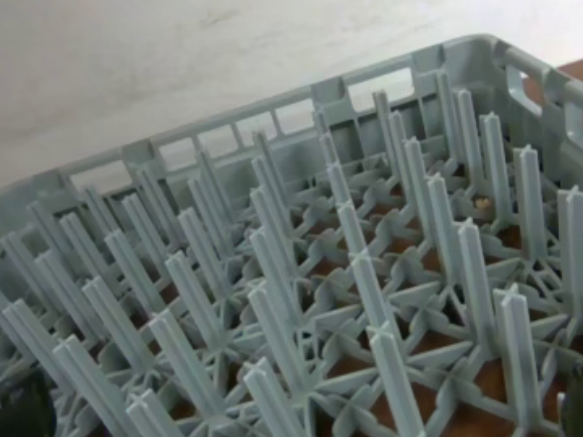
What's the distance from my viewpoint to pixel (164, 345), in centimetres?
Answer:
Around 28.6 centimetres.
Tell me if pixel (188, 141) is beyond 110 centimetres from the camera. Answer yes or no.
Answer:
No.
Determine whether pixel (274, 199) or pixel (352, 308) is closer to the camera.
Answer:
Pixel (352, 308).
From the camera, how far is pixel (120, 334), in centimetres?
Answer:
Around 34.6 centimetres.
